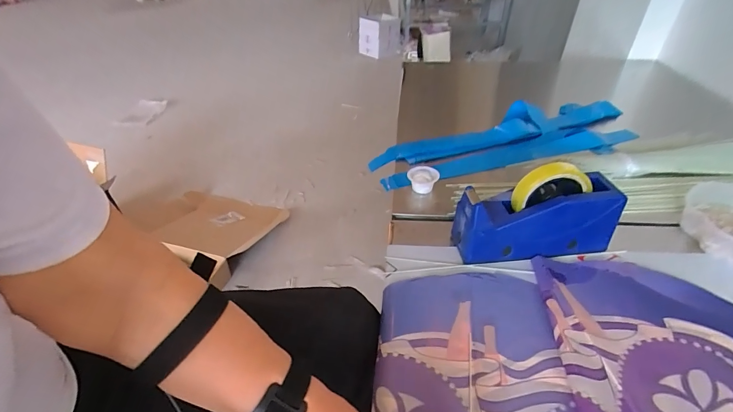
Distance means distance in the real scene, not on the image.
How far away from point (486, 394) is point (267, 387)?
8.71 inches

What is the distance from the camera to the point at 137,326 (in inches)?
9.77

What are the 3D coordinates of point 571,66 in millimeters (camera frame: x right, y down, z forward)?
(729, -496, 1276)

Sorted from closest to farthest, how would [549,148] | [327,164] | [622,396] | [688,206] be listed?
1. [622,396]
2. [688,206]
3. [549,148]
4. [327,164]

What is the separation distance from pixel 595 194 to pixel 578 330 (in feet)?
0.56

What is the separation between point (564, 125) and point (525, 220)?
0.42 meters

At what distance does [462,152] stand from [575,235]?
30.2 centimetres

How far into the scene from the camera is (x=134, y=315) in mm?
246

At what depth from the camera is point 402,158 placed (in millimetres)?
714

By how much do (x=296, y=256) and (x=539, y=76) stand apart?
3.660 ft

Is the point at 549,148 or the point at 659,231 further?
the point at 549,148

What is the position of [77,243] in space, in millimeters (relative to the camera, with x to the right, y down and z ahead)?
(-161, 21, 199)

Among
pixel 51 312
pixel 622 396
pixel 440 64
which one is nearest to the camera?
pixel 51 312

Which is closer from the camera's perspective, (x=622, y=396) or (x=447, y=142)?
(x=622, y=396)

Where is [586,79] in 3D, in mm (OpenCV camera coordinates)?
(796, -457, 1297)

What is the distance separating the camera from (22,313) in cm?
21.9

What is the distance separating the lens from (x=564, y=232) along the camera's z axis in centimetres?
47.3

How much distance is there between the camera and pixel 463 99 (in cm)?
137.4

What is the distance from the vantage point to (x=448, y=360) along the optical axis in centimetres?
38.9

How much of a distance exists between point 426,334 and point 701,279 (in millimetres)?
399

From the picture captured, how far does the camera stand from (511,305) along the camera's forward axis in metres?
0.44

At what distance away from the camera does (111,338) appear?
24.4cm

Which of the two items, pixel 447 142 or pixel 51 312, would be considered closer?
pixel 51 312
